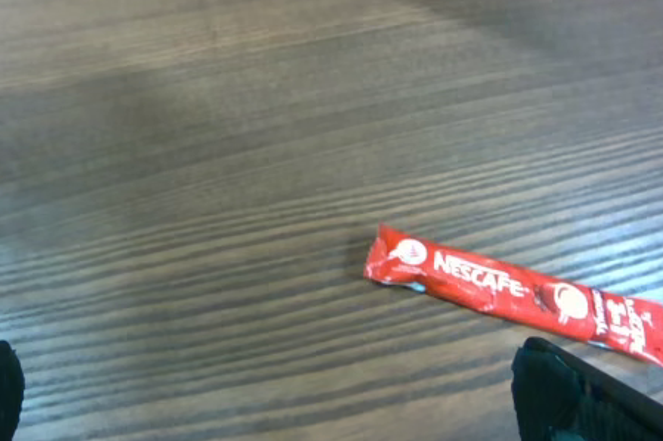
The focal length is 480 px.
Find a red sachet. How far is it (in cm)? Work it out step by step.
Pixel: (617, 322)
Endpoints: (518, 322), (533, 272)
Size in the image = √((533 − 518)² + (322 − 272)²) = 52 px
True size ≈ 2.7 cm
Depth = focal length × true size / size in the image = 480 × 2.7 / 52 = 24.9 cm
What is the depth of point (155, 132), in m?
0.30
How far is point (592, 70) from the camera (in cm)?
33.2
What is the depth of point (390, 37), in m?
0.34
